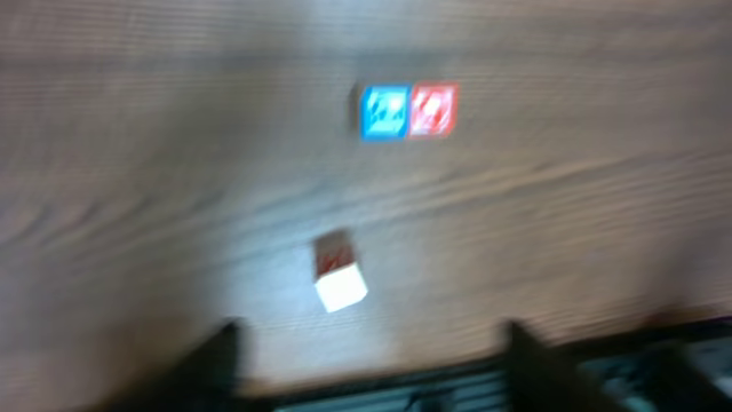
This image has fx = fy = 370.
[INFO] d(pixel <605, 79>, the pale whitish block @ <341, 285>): 0.253 m
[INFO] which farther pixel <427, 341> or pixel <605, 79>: pixel <427, 341>
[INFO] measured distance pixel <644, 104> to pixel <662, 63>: 0.031 m
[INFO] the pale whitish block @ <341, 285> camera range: 0.274 m
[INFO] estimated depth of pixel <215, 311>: 0.299 m
